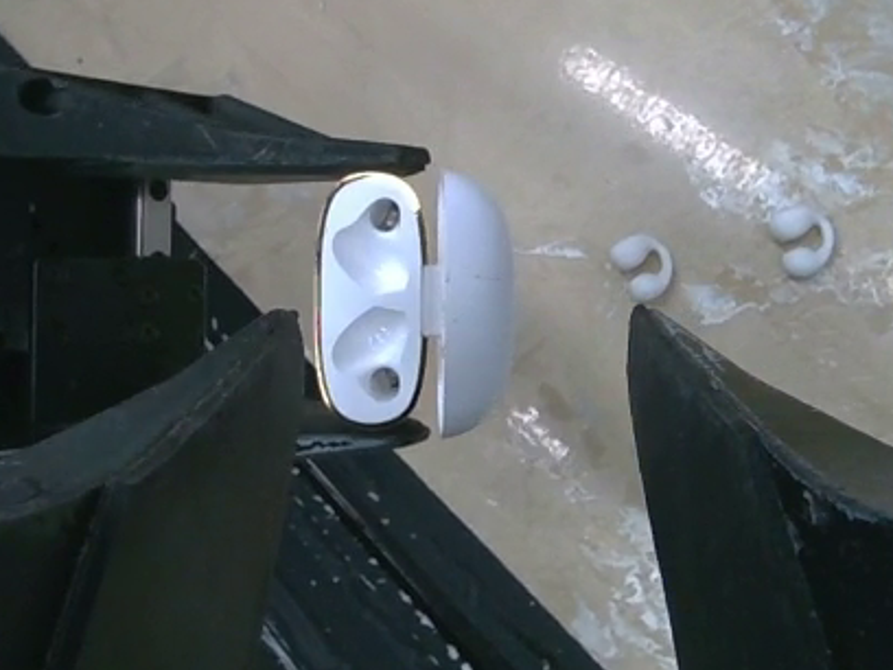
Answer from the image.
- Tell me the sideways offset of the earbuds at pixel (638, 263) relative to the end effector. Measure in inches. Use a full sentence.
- The lateral move that lines the hand up with the earbuds at pixel (638, 263) is 2.8 inches right.
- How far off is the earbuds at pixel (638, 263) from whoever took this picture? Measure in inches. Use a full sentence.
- From the viewpoint of this photo, the earbuds at pixel (638, 263) are 14.0 inches away.
